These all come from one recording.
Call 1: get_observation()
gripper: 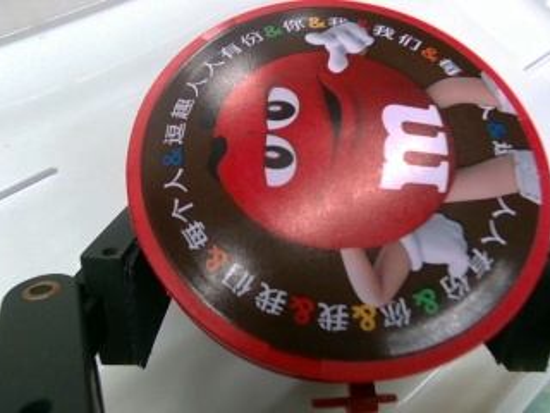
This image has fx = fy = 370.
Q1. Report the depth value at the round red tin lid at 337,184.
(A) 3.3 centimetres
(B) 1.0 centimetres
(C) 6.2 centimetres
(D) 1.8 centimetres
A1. (C) 6.2 centimetres

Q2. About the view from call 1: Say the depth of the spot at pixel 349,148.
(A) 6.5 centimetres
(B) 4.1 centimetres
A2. (A) 6.5 centimetres

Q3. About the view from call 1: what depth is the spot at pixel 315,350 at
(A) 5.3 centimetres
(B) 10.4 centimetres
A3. (A) 5.3 centimetres

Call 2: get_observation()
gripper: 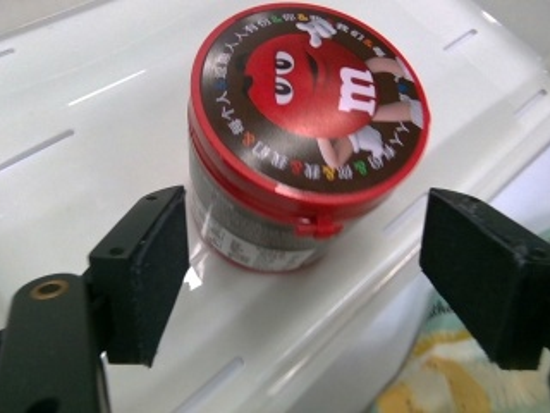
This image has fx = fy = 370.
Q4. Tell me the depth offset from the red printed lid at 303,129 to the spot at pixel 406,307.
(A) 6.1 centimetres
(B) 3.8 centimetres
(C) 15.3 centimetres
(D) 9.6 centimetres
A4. (A) 6.1 centimetres

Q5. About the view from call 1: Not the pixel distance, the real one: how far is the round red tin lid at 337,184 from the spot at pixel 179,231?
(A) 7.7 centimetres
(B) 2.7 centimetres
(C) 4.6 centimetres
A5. (B) 2.7 centimetres

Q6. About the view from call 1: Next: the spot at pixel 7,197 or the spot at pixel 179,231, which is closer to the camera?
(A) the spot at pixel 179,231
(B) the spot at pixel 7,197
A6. (A) the spot at pixel 179,231

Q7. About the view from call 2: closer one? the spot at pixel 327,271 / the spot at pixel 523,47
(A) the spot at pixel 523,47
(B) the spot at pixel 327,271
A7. (B) the spot at pixel 327,271

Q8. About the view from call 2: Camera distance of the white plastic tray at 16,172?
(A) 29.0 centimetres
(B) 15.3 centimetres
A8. (B) 15.3 centimetres

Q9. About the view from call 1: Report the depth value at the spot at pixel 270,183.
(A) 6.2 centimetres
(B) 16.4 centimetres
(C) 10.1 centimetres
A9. (A) 6.2 centimetres

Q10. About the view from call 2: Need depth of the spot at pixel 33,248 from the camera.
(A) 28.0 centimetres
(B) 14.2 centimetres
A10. (B) 14.2 centimetres

